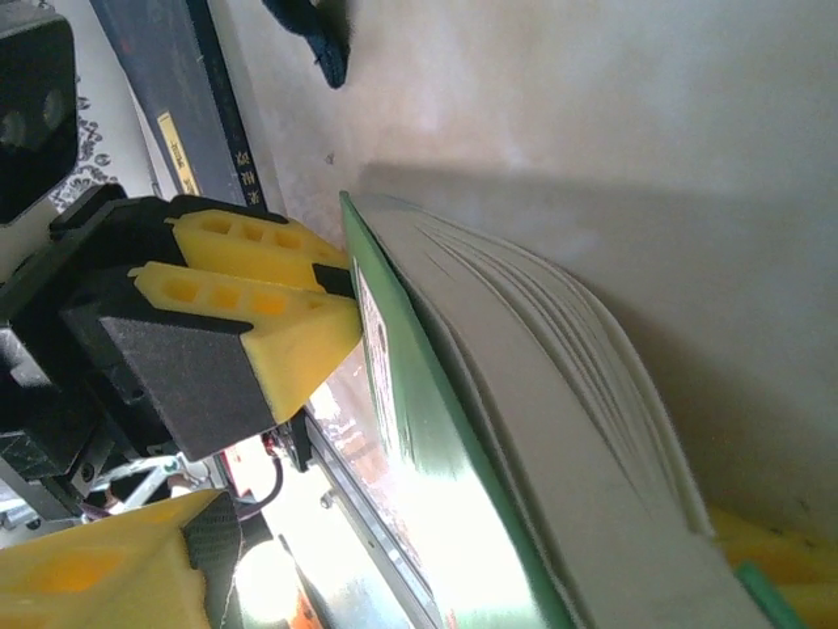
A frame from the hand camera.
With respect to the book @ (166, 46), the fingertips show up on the right side of the frame.
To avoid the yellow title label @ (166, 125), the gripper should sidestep right.
